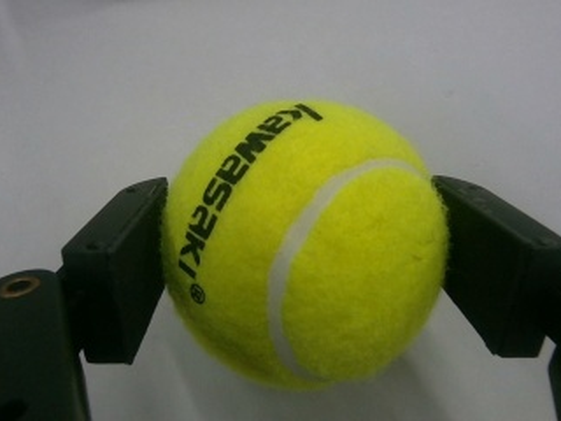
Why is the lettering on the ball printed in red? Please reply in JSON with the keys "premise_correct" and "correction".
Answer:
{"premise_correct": false, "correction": "The lettering on the ball is black, not red."}
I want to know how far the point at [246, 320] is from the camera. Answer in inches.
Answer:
2.9in
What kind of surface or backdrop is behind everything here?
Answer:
It is a plain, smooth, whitish-grey surface.
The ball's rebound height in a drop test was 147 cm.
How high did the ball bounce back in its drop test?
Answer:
It rebounded to 147 cm.
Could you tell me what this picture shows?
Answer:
A bright yellow-green tennis ball with black lettering sits between the two black fingers of a gripper, against a plain pale background.
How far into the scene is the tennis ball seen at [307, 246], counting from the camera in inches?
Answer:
2.7in
